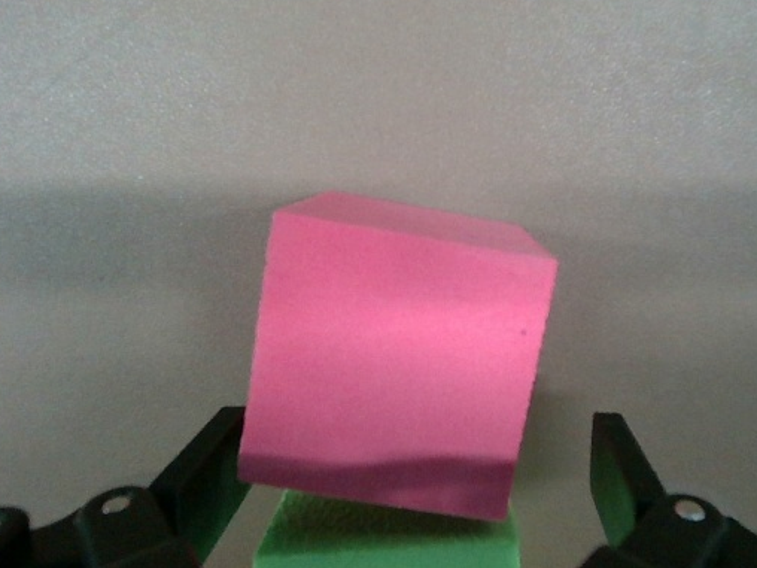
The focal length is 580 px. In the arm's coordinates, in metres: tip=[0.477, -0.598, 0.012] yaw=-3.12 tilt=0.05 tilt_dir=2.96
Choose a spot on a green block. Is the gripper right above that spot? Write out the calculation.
Green block: pixel (388, 543)
Going straight down, the gripper lands at: (422, 441)
Offset right in the image ≈ -0.007 m
Offset up in the image ≈ -0.005 m
Image right, in the arm's axes = (cos(yaw), sin(yaw)) = (cos(-3.12), sin(-3.12)) = (-1.000, -0.022)
Image up, in the arm's axes = (-sin(yaw), cos(yaw)) = (0.022, -1.000)
Move = offset right · image right + offset up · image up = -0.007 · (-1.000, -0.022) + (-0.005) · (0.022, -1.000) = (0.007, 0.005) m
Goal = tip + move = (0.477, -0.598) + (0.007, 0.005) = (0.484, -0.593) m
Length of the move = √(0.007² + 0.005²) = 0.009 m
Lined up (within 0.02 m)? 0.009 < 0.02, so yes
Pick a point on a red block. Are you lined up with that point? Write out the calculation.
Red block: pixel (397, 364)
Going straight down, the gripper lands at: (422, 441)
Offset right in the image ≈ -0.003 m
Offset up in the image ≈ 0.038 m
Image right, in the arm's axes = (cos(yaw), sin(yaw)) = (cos(-3.12), sin(-3.12)) = (-1.000, -0.022)
Image up, in the arm's axes = (-sin(yaw), cos(yaw)) = (0.022, -1.000)
Move = offset right · image right + offset up · image up = -0.003 · (-1.000, -0.022) + 0.038 · (0.022, -1.000) = (0.004, -0.038) m
Goal = tip + move = (0.477, -0.598) + (0.004, -0.038) = (0.481, -0.636) m
Length of the move = √(0.004² + (-0.038)²) = 0.038 m
Lined up (within 0.02 m)? 0.038 ≥ 0.02, so no
